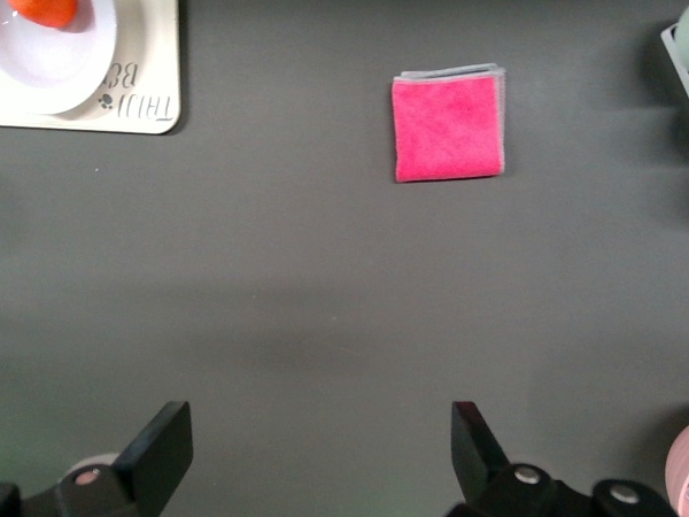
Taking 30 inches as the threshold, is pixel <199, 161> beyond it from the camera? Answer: No.
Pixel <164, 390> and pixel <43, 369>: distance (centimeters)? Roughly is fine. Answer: About 21 centimeters.
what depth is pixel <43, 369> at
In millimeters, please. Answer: Depth: 683 millimeters.
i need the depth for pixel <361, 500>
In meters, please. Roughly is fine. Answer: The camera is 0.64 meters from pixel <361, 500>.
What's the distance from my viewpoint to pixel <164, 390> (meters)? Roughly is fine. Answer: Close to 0.65 meters.
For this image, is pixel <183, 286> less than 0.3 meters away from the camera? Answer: No.
